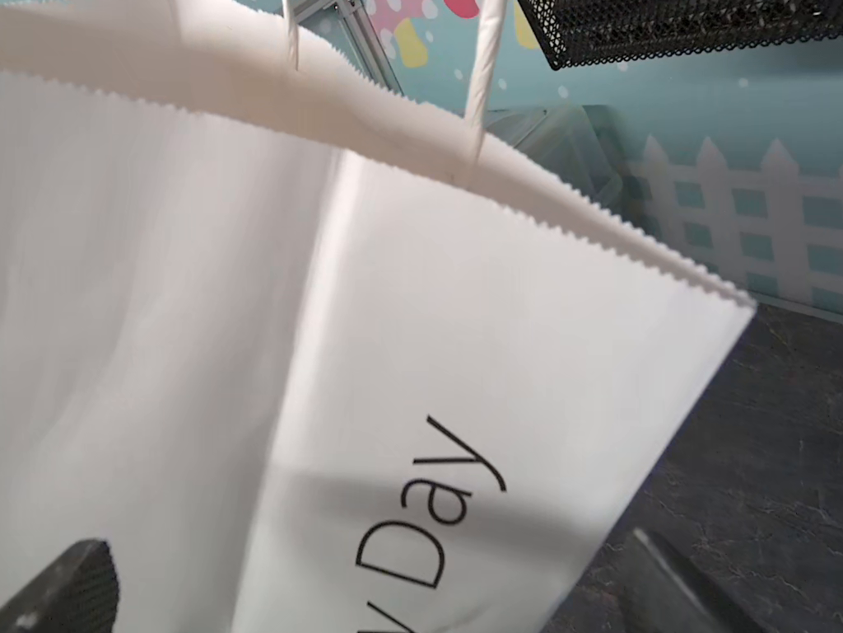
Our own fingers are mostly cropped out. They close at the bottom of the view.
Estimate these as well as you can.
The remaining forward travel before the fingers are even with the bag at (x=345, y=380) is 3.3cm.
